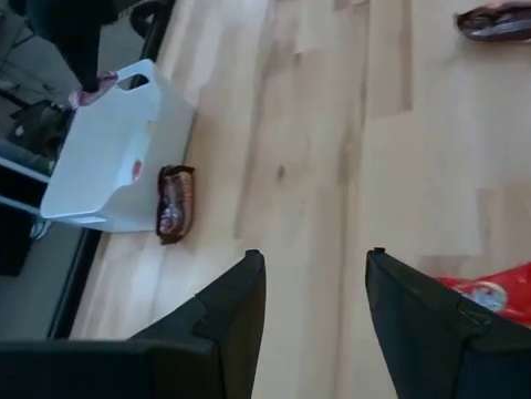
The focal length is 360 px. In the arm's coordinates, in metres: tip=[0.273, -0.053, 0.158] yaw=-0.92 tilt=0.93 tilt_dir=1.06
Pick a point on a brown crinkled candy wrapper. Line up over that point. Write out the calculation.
Brown crinkled candy wrapper: at (176, 183)
Where the gripper would land: (417, 331)
Gap right in the picture ≈ -0.224 m
Gap up in the picture ≈ 0.166 m
Picture right, in the arm's axes = (cos(yaw), sin(yaw)) = (cos(-0.92), sin(-0.92)) = (0.606, -0.796)
Picture up, in the arm's axes = (-sin(yaw), cos(yaw)) = (0.796, 0.606)
Move = gap right × picture right + gap up × picture up = -0.224 × (0.606, -0.796) + 0.166 × (0.796, 0.606) = (-0.004, 0.279) m
Goal = tip + move = (0.273, -0.053) + (-0.004, 0.279) = (0.269, 0.226) m
Length of the move = √((-0.004)² + 0.279²) = 0.279 m
Lined up before moving (within 0.02 m)? 0.279 ≥ 0.02, so no
